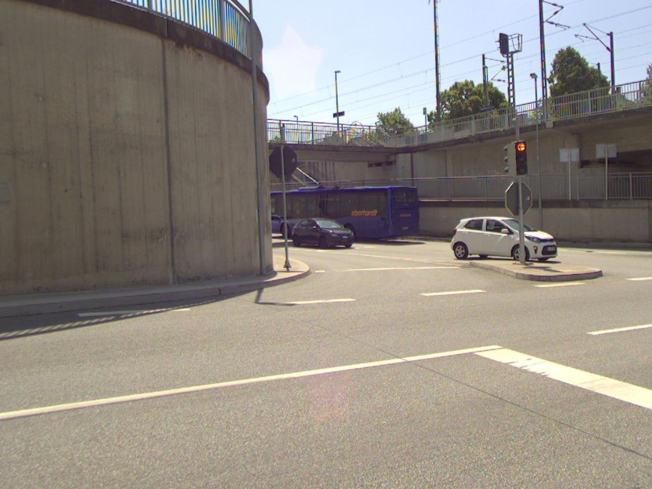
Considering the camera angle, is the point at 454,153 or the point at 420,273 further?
the point at 454,153

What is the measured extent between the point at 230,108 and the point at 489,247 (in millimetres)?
10714

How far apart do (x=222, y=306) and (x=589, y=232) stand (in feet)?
81.5

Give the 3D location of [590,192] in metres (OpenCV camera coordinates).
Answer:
(13.21, -2.49, 28.17)

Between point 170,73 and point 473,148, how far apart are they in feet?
91.4

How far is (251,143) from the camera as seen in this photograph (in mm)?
14143

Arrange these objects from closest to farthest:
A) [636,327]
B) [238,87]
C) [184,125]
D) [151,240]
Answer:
[636,327] < [151,240] < [184,125] < [238,87]

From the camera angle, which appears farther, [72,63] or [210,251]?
[210,251]

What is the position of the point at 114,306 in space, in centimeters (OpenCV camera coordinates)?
(-300, 84, 818)

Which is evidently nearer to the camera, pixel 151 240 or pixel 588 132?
pixel 151 240

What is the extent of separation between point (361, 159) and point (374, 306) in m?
35.9

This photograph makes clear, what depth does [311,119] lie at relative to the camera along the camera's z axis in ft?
112

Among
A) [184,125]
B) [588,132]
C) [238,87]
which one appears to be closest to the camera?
[184,125]

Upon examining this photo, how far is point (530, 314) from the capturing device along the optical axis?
8.20 metres

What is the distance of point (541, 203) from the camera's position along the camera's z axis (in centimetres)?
2931

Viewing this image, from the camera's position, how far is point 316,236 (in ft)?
91.1

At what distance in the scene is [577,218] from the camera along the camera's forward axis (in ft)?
93.6

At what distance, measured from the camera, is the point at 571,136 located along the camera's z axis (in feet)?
101

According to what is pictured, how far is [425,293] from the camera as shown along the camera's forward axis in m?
10.1

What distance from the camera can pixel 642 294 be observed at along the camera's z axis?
33.9 feet

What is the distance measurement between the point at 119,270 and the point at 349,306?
13.9ft

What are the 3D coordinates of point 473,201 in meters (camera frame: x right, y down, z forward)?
(8.18, -2.31, 31.50)

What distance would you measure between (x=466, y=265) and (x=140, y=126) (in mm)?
9610
